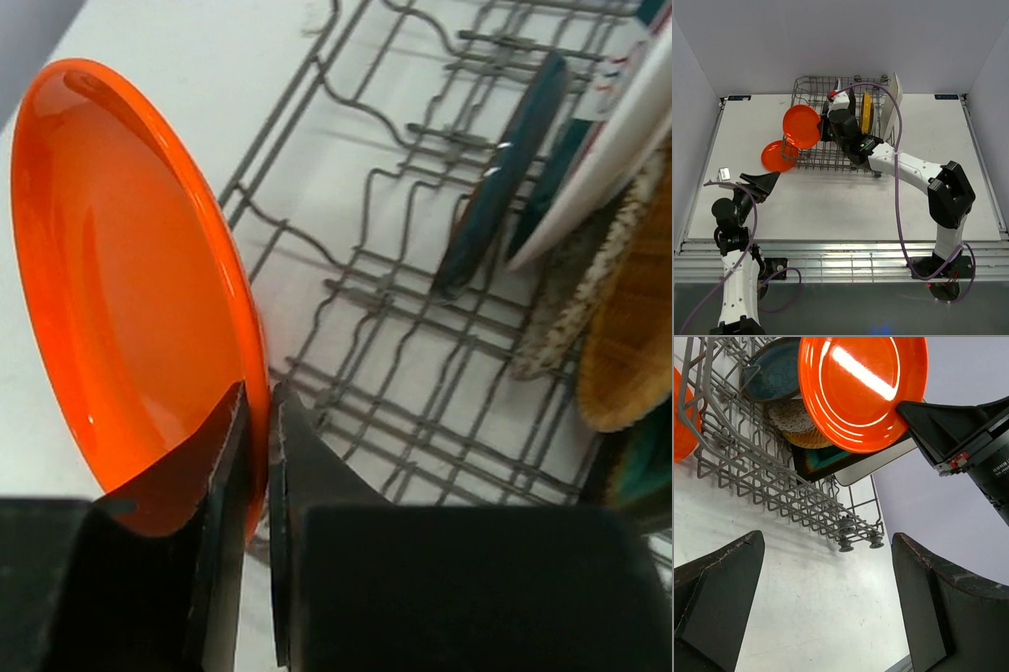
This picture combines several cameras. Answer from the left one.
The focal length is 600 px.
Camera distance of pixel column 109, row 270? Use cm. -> 19.5 centimetres.
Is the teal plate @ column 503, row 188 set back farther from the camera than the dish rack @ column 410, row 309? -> No.
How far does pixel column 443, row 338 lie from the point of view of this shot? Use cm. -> 37.0 centimetres.
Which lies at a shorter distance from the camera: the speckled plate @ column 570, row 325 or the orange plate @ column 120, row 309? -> The orange plate.
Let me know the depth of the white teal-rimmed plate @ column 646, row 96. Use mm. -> 209 millimetres.
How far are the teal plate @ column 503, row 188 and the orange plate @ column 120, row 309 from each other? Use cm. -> 16.8 centimetres.
